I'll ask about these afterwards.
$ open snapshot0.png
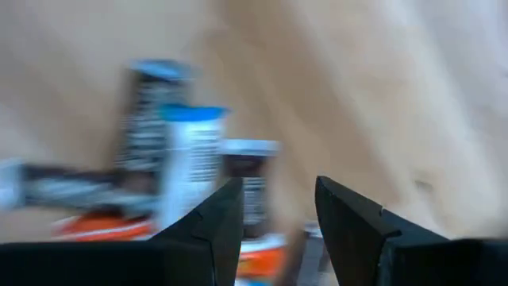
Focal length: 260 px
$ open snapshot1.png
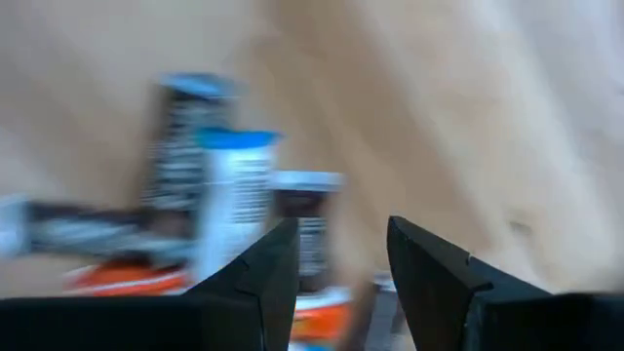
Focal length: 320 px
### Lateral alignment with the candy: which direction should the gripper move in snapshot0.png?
left

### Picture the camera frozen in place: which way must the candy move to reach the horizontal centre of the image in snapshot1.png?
right

